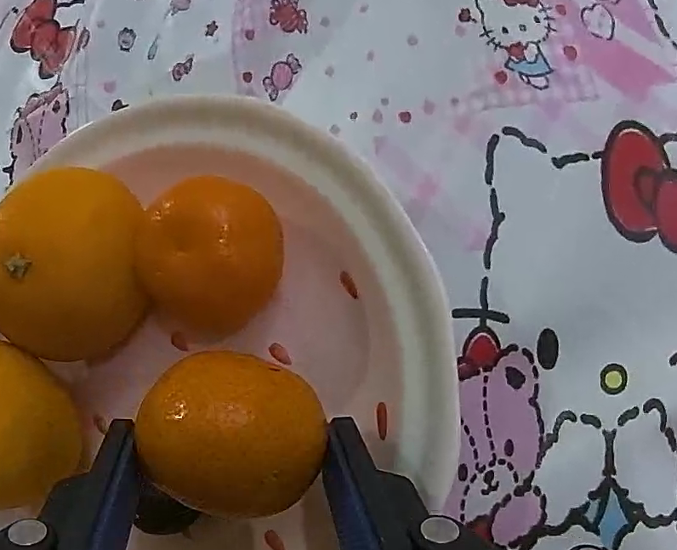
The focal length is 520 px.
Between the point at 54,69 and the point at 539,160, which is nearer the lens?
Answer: point at 539,160
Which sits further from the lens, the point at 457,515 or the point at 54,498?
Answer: point at 457,515
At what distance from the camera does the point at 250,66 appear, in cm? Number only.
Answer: 16.8
